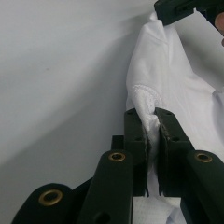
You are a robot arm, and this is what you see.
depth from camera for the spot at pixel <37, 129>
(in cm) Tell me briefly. The spot at pixel <37, 129> sits 13.4 centimetres from the camera.
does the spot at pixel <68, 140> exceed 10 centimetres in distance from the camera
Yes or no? yes
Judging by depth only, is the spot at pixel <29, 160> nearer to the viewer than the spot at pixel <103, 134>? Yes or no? yes
